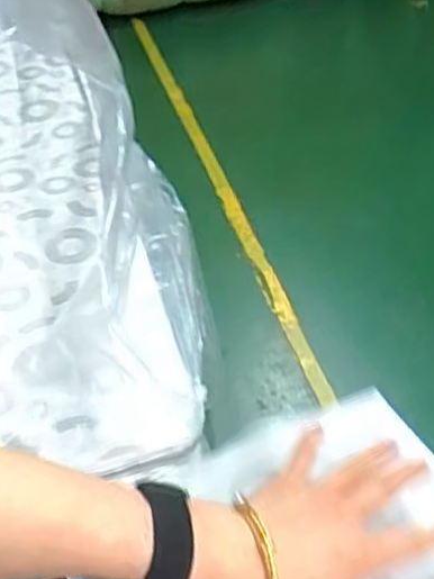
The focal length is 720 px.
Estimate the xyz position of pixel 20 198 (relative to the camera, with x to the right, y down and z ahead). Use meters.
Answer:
(-0.199, -0.092, 0.731)

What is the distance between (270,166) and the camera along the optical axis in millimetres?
1420

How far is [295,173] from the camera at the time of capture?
1422mm

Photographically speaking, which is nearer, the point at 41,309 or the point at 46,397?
the point at 46,397

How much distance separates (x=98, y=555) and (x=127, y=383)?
0.653 feet

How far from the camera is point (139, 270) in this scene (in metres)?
0.622

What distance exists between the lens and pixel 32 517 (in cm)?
30.1

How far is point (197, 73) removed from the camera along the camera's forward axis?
1384 millimetres

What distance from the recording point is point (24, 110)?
0.861m

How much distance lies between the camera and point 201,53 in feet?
4.530

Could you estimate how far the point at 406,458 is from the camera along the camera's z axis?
45.0cm

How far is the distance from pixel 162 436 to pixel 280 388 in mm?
210

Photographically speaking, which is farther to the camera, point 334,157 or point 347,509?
point 334,157

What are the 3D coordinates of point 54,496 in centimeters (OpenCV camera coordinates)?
(-7.3, 9.3, 31.0)

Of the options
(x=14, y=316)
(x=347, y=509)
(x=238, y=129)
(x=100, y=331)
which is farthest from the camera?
(x=238, y=129)

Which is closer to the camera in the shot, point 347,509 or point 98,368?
point 347,509

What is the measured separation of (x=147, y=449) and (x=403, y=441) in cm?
17.0

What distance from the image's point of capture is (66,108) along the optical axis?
2.868 ft

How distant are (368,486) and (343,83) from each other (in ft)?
3.670

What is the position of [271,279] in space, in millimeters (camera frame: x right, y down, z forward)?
(58, -10, 786)

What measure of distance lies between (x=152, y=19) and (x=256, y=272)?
0.735 metres

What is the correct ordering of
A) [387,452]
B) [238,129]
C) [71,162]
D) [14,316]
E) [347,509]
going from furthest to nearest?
[238,129]
[71,162]
[14,316]
[387,452]
[347,509]

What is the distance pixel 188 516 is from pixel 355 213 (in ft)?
3.769
